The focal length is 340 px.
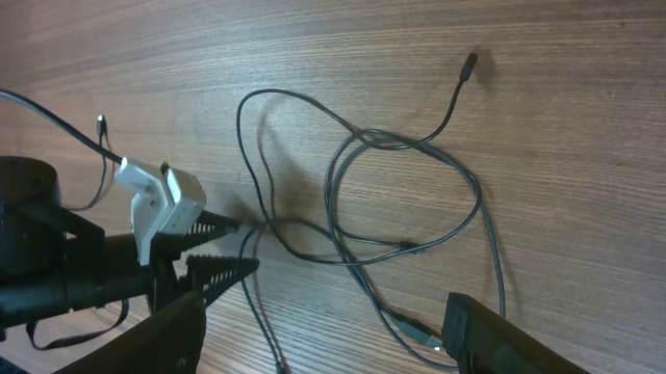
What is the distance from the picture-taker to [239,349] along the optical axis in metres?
0.403

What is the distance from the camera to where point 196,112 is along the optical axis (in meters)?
0.395

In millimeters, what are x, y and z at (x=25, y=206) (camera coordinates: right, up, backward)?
(-189, -13, -208)

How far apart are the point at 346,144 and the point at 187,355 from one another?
0.257 meters

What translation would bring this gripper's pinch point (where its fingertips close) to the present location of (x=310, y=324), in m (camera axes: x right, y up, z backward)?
(-0.020, -0.113, -0.263)

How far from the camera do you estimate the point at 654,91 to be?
0.744ft

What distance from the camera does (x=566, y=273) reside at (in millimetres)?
257

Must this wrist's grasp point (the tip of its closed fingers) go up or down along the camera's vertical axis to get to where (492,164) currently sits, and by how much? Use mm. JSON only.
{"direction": "up", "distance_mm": 52}

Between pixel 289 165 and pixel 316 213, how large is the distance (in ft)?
0.186

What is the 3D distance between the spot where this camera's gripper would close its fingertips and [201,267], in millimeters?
221

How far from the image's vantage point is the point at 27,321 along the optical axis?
24.0 cm

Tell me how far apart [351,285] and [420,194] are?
11.4 cm

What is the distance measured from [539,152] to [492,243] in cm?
8.0

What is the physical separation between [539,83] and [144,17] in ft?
1.455

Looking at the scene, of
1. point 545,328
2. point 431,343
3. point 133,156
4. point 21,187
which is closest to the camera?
point 21,187

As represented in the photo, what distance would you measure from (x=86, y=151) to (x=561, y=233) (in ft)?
1.924

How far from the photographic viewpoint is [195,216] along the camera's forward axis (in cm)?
28.4

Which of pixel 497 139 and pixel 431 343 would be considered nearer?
pixel 497 139

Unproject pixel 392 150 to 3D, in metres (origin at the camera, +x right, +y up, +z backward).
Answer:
(0.057, 0.032, -0.304)

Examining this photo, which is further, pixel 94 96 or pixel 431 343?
pixel 94 96

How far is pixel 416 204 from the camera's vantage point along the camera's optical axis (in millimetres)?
299

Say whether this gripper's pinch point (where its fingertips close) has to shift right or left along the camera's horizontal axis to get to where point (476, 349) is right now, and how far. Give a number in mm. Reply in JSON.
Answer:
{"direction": "right", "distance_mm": 34}

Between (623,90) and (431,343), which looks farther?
(431,343)

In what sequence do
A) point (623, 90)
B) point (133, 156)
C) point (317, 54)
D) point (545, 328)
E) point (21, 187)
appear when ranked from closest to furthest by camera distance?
1. point (21, 187)
2. point (623, 90)
3. point (545, 328)
4. point (317, 54)
5. point (133, 156)

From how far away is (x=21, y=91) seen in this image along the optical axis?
54.5cm

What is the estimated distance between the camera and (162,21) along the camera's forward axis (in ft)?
1.326

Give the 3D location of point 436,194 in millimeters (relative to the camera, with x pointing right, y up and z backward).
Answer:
(92, -8, -292)
